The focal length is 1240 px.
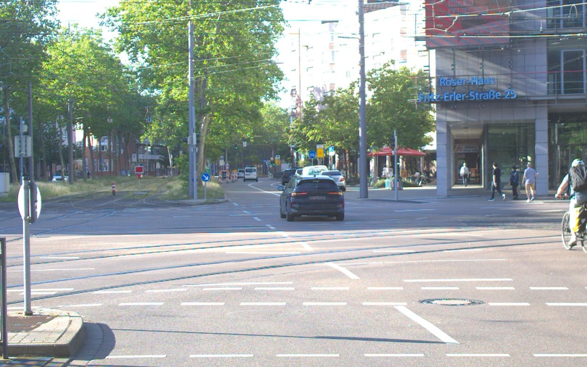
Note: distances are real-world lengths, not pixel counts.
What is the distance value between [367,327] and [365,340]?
0.92 metres

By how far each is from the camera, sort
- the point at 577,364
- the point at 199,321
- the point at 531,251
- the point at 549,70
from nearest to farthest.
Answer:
1. the point at 577,364
2. the point at 199,321
3. the point at 531,251
4. the point at 549,70

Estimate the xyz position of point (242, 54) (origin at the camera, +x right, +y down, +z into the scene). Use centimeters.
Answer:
(-325, -815, 7871)

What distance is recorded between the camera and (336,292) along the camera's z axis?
1558cm

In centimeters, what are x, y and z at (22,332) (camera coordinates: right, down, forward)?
(-239, 131, 1097)

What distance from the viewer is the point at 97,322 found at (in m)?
12.7

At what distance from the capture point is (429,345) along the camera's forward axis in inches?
431

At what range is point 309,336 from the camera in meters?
11.5

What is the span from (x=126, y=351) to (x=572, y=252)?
13.0 meters

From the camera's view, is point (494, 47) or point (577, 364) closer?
point (577, 364)

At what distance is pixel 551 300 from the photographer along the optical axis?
48.4 ft

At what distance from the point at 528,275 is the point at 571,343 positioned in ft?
22.3

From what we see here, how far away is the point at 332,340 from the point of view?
11388 mm

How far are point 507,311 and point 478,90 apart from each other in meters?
51.3

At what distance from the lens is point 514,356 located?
34.0ft

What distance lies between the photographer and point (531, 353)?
34.4 feet

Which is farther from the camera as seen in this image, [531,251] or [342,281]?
[531,251]

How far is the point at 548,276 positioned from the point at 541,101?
46.2m

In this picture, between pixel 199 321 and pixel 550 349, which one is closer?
pixel 550 349

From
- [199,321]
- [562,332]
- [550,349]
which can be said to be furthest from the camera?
[199,321]

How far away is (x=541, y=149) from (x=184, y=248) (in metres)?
47.8

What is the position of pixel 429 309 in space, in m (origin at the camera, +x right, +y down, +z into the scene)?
(1.50, 1.38, 13.76)

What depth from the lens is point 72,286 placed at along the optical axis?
670 inches
